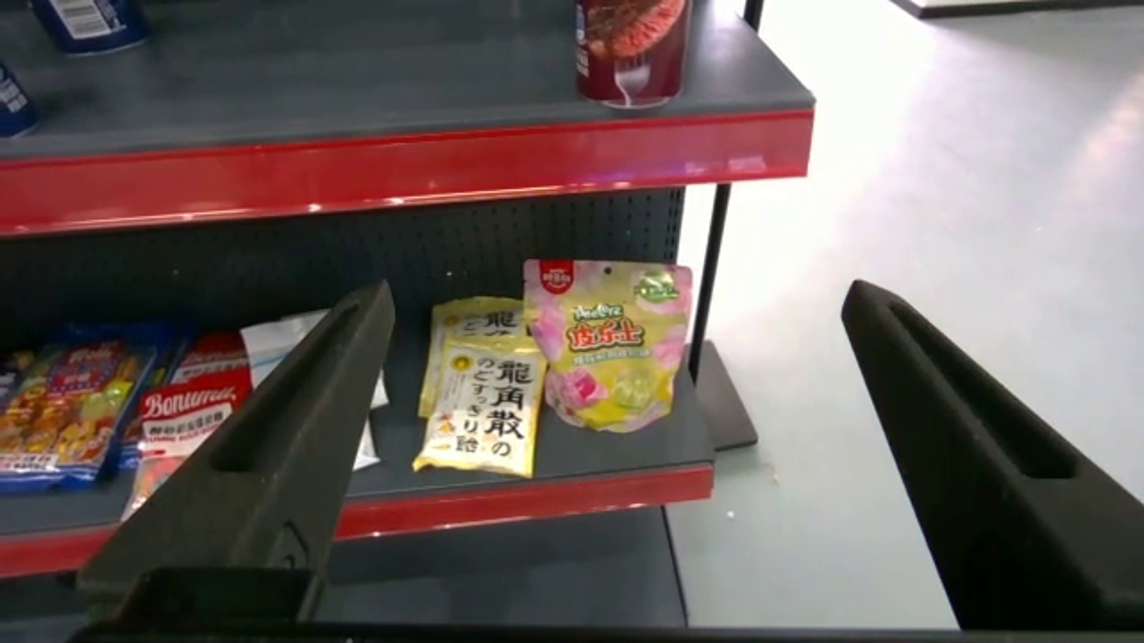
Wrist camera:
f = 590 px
**Question:** What's the minimum gripper opening that fits around the yellow packet?
**Answer:** Approximately 118 mm.

**Question:** Is the pink-green pouch farther from the camera than the maroon can, or is it the other way around?
**Answer:** The pink-green pouch.

